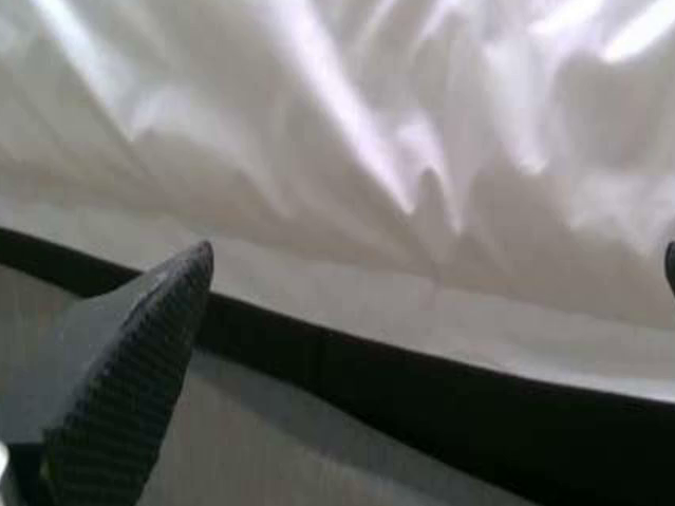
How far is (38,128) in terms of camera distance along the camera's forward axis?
31.7 cm

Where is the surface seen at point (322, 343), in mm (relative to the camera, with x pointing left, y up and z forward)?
(8, -43, 331)

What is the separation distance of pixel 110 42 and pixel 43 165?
0.264ft

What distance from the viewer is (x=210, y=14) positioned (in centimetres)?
27.2

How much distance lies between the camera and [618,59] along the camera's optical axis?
226 millimetres

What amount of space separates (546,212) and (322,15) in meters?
0.135

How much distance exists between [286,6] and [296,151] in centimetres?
5.5

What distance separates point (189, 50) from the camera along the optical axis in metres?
0.279

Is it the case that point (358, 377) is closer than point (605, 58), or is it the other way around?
point (605, 58)

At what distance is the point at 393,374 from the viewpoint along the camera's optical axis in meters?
0.316

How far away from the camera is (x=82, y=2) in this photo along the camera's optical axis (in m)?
0.290

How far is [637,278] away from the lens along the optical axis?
0.781 ft

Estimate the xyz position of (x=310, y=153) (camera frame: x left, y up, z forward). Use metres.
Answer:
(0.013, 0.039, 0.275)

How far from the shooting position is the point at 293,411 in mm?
356

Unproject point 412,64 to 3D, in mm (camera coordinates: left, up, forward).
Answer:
(-38, 71, 257)

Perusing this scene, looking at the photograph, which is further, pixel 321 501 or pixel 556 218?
pixel 321 501

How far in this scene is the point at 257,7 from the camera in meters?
0.267

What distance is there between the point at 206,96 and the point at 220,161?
0.026m

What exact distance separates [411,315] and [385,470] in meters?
0.094

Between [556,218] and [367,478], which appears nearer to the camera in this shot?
[556,218]

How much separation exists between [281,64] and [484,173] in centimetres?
11.1
